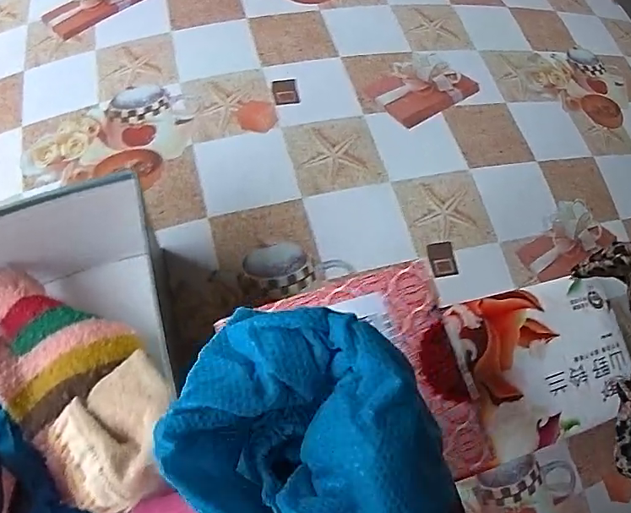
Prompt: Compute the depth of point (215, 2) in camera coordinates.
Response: Point (215, 2) appears at a camera distance of 16.7 inches.

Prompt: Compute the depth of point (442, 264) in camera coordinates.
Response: Point (442, 264) appears at a camera distance of 13.8 inches.

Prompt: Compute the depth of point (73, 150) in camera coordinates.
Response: Point (73, 150) appears at a camera distance of 14.0 inches.

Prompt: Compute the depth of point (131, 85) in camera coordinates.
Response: Point (131, 85) appears at a camera distance of 15.0 inches.

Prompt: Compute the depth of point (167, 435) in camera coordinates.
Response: Point (167, 435) appears at a camera distance of 3.0 inches.

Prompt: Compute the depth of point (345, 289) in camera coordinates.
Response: Point (345, 289) appears at a camera distance of 6.9 inches.

